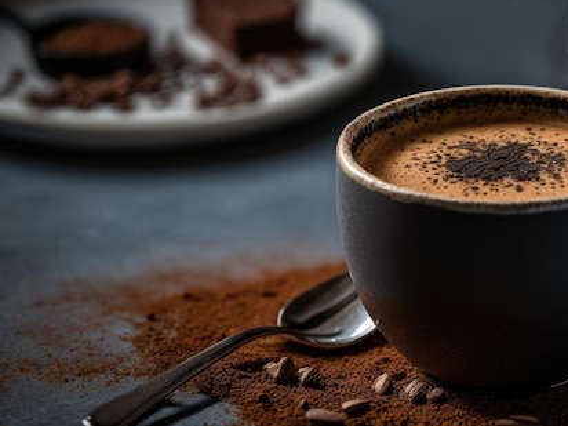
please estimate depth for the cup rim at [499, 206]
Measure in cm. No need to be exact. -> Close to 39 cm.
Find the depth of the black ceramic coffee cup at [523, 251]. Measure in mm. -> 399 mm from the camera.
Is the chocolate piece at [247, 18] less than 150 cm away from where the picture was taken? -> Yes
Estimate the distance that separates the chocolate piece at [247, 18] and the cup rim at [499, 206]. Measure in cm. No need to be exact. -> Approximately 34 cm.
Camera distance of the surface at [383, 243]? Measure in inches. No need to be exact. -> 16 in from the camera.
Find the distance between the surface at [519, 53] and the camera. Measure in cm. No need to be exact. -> Estimated at 74 cm.
